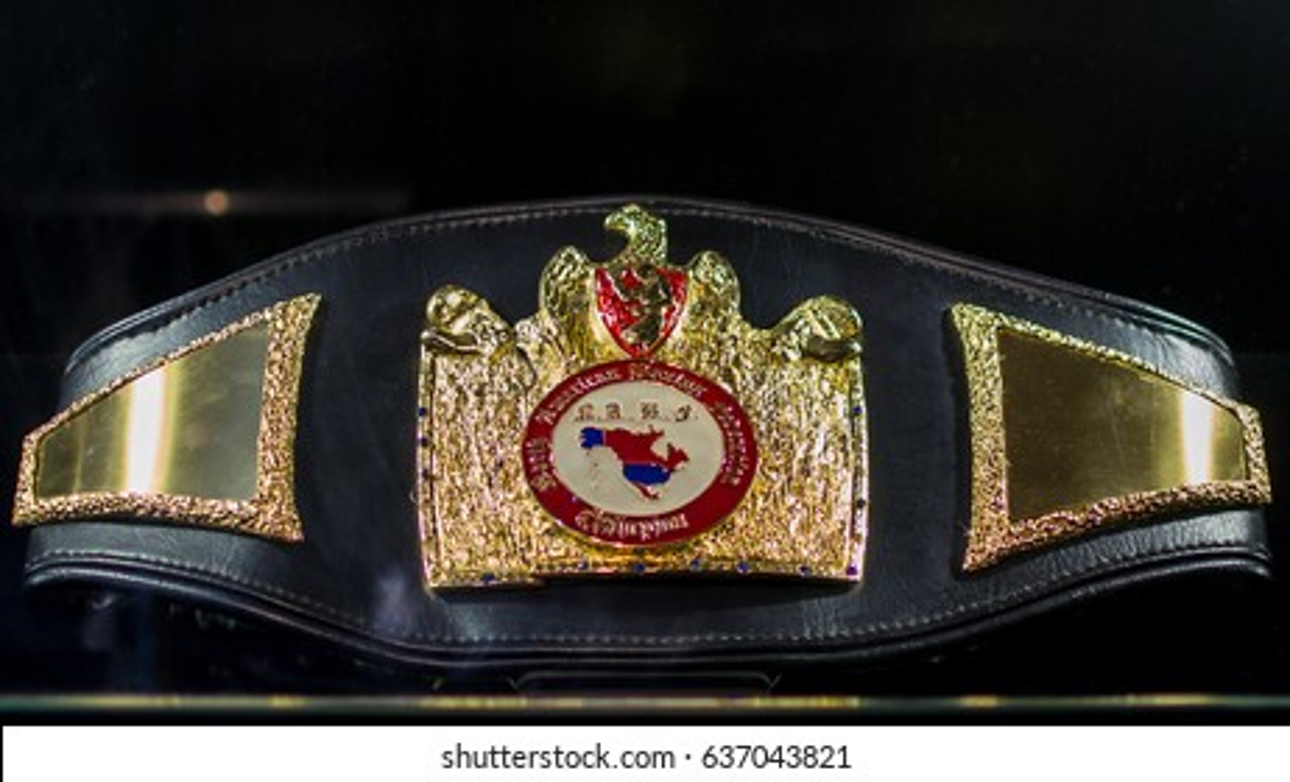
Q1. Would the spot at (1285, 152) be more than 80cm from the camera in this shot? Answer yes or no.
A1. yes

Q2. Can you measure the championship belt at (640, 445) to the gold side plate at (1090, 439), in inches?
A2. approx. 11.0in

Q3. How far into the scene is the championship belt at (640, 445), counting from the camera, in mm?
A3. approx. 1633mm

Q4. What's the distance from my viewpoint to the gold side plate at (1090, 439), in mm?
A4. approx. 1665mm

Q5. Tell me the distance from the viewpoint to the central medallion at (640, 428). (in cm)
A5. approx. 163.7cm

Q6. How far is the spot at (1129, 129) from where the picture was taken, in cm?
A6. approx. 180.1cm

